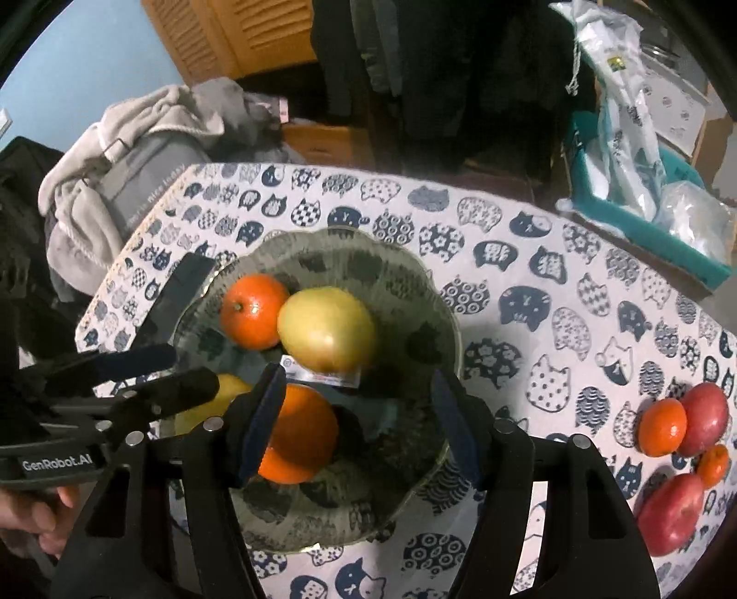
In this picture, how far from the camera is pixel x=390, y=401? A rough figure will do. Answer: Somewhere near 193 millimeters.
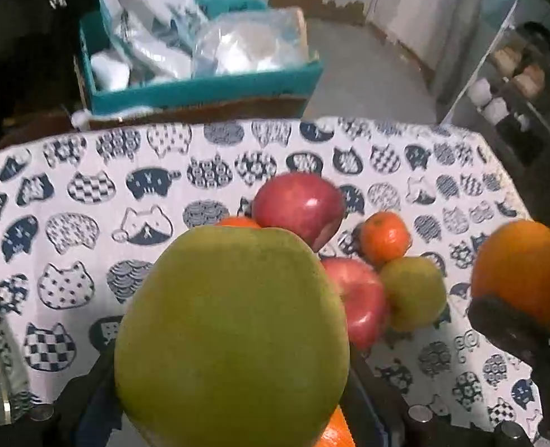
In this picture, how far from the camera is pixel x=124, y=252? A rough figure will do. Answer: Somewhere near 244 millimeters.
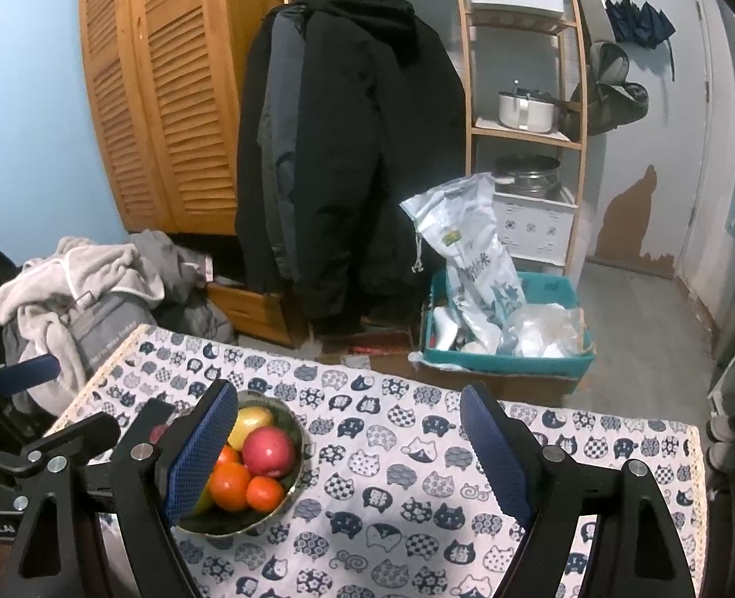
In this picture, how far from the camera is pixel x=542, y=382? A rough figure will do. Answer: Somewhere near 576 millimeters.
